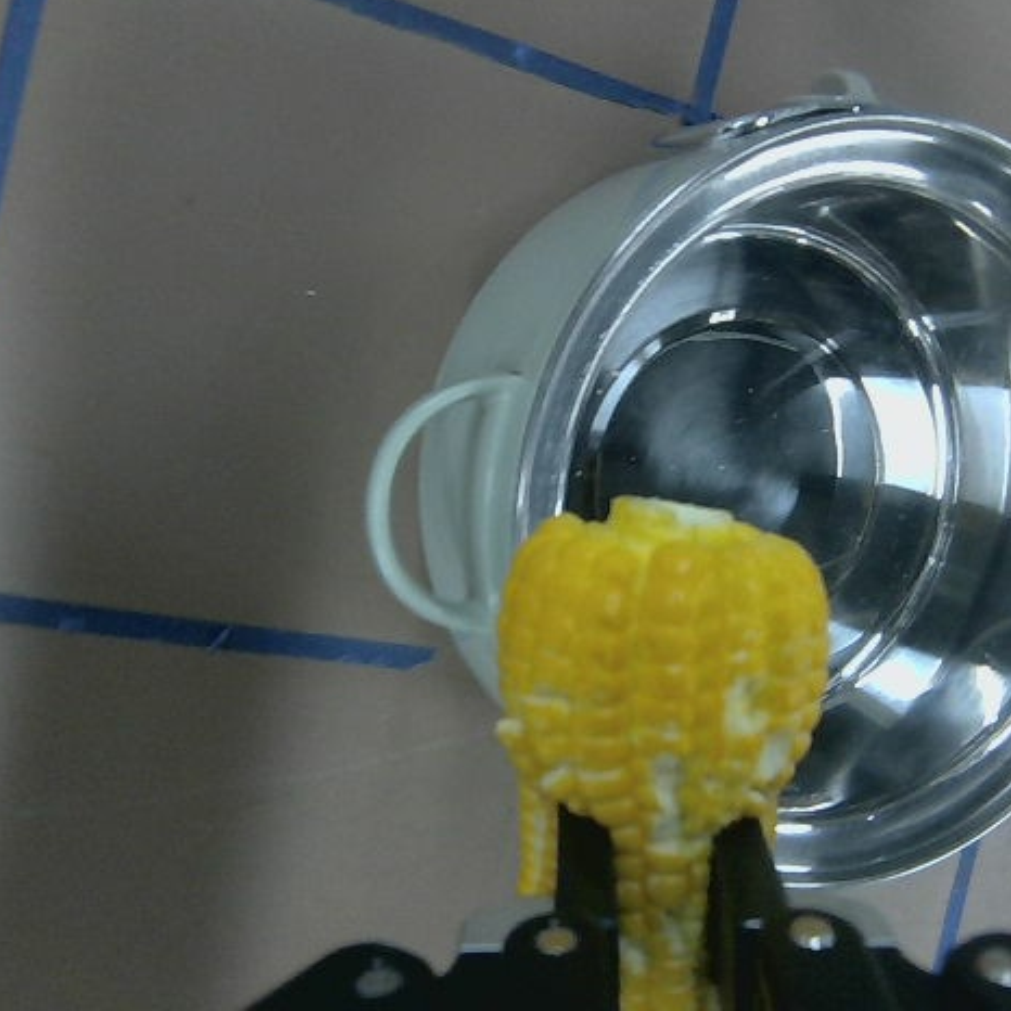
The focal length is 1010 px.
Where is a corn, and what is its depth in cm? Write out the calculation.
Pixel: (662, 625)
Endpoints: (508, 751), (798, 757)
Size in the image = sqrt((798 - 508)^2 + (757 - 751)^2) = 290 px
True size ≈ 4.0 cm
Depth = focal length * true size / size in the image = 1010 * 4.0 / 290 = 13.9 cm
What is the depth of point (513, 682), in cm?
13.8
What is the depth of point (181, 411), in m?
0.36
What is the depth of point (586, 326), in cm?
27.0
